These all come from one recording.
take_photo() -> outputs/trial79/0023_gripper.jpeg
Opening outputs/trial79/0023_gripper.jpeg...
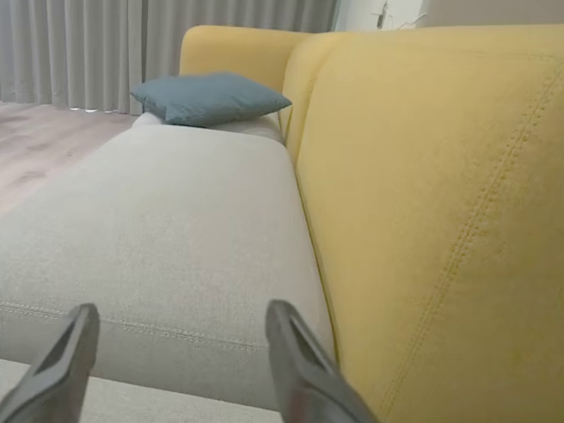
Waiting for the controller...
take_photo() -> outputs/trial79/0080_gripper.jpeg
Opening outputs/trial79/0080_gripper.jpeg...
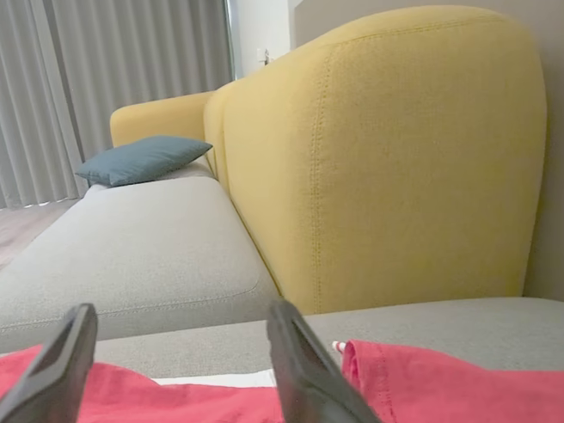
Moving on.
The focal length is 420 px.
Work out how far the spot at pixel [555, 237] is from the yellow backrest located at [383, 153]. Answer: approx 26.1 cm
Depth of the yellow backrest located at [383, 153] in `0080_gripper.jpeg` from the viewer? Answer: Estimated at 55.5 cm.
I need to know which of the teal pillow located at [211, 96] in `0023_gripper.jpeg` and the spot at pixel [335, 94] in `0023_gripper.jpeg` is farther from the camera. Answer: That would be the teal pillow located at [211, 96] in `0023_gripper.jpeg`.
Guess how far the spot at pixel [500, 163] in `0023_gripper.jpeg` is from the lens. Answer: Close to 38.3 cm.
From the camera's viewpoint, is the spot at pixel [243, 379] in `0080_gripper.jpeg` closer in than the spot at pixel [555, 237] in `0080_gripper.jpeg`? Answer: Yes
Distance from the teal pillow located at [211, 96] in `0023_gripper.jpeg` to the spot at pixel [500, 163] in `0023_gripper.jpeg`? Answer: The distance is about 129.6 cm.
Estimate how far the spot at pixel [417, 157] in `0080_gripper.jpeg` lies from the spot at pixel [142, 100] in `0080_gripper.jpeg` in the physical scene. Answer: Somewhere around 341.7 cm.
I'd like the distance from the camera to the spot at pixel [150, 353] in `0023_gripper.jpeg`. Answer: 45.6 cm.
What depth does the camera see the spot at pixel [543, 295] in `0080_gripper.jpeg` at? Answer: 64.2 cm or so.
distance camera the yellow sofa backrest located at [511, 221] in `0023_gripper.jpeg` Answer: Estimated at 37.8 cm.
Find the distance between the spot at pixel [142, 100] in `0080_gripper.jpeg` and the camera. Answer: 358.6 cm or so.
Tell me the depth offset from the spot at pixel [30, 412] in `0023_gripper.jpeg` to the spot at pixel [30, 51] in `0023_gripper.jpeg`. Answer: Close to 323.4 cm.
